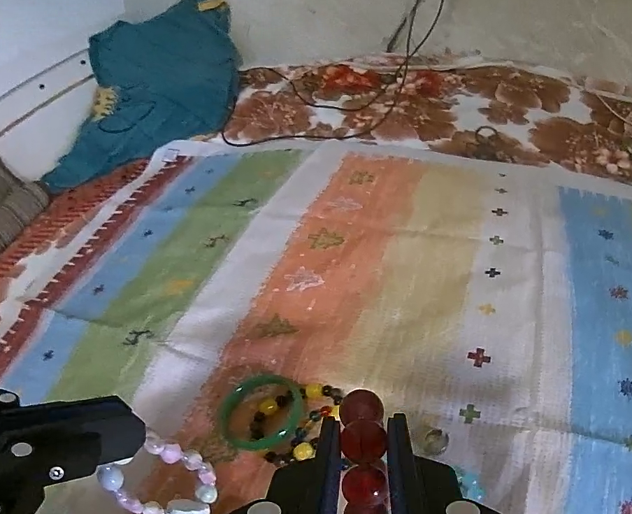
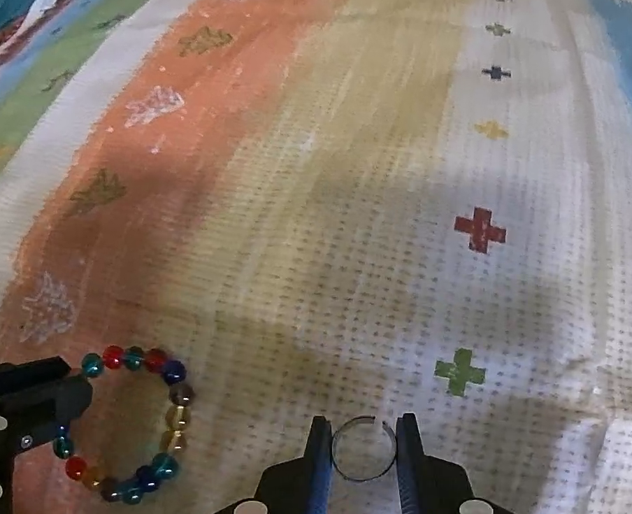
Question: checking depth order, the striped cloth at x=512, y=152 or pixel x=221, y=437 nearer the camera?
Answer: Pixel x=221, y=437.

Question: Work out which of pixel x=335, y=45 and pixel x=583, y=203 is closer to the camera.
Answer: Pixel x=583, y=203.

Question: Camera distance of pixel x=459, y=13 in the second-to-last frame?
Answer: 75.9 centimetres.

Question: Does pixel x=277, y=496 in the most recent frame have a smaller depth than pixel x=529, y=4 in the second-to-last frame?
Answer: Yes.

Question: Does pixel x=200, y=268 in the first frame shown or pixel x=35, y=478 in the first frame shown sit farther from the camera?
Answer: Pixel x=200, y=268 in the first frame shown.

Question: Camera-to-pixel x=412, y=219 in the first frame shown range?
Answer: 51.0 centimetres.

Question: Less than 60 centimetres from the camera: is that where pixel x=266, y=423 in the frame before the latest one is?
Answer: Yes.

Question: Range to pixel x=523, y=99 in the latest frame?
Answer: 19.7 centimetres.

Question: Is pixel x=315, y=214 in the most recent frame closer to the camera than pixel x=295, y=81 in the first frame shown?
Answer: Yes.

